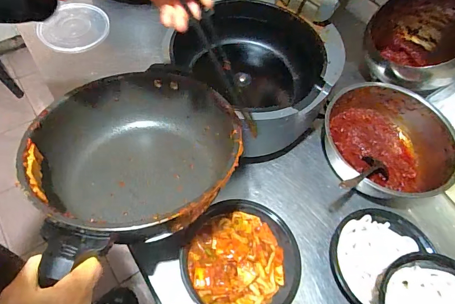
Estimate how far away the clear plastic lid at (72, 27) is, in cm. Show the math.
Opposite edges: (36, 27), (109, 27)
Actual span ≈ 18.9 cm
Span in the image = 109 - 36 = 73 px
Focal length ≈ 330 px
Distance = focal length · actual span / span in the image = 330 · 18.9 / 73 = 85.4 cm
